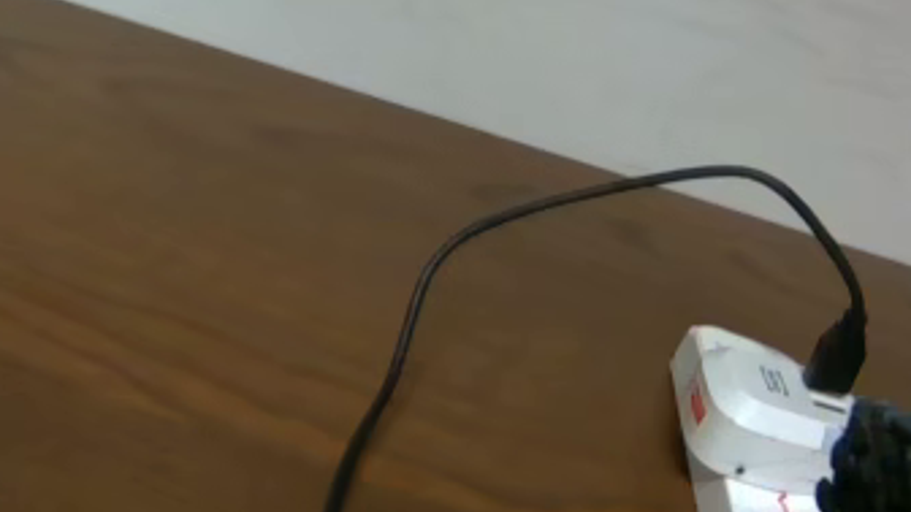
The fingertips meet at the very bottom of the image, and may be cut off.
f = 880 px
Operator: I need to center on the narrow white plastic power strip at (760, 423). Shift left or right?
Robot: Right
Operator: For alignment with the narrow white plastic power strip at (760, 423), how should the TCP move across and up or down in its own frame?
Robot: 0.14 m right; 0.14 m down
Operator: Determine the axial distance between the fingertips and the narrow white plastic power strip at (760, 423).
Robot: 0.18 m
